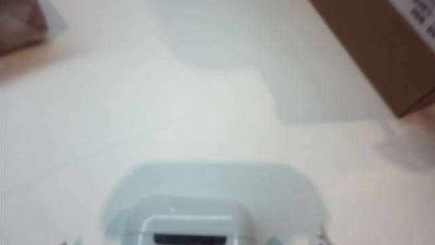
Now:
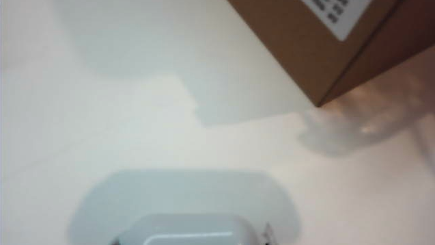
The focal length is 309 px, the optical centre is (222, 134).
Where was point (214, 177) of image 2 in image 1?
[289, 174]
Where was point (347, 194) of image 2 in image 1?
[422, 209]
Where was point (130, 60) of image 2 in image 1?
[218, 56]
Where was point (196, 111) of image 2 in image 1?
[276, 110]
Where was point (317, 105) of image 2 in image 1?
[399, 116]
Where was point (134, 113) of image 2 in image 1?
[219, 105]
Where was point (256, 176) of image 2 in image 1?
[330, 179]
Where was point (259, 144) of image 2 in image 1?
[335, 148]
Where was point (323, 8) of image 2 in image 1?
[422, 21]
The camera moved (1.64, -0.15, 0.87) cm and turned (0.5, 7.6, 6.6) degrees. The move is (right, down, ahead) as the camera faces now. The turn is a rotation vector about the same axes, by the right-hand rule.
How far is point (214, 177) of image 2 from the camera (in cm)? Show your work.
In image 1: (289, 174)
Lens distortion: small
Corrected for the turn = (289, 174) rotated by (-0.5, -7.6, -6.6) degrees = (251, 170)
Disparity in x = 251 − 214 = 37 px
Pixels from centre = 251 − 222 = 29 px
Depth = (focal length × move right − pixels from centre × move ahead) / disparity = (309 × 1.64 − 29 × 0.87) / 37 = (506.76 − 25.23) / 37 = 481.53 / 37 = 13.0 cm
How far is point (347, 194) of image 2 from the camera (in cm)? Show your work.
In image 1: (422, 209)
Lens distortion: small
Corrected for the turn = (422, 209) rotated by (-0.5, -7.6, -6.6) degrees = (375, 187)
Disparity in x = 375 − 347 = 28 px
Pixels from centre = 375 − 222 = 153 px
Depth = (focal length × move right − pixels from centre × move ahead) / disparity = (309 × 1.64 − 153 × 0.87) / 28 = (506.76 − 133.11) / 28 = 373.65 / 28 = 13.3 cm
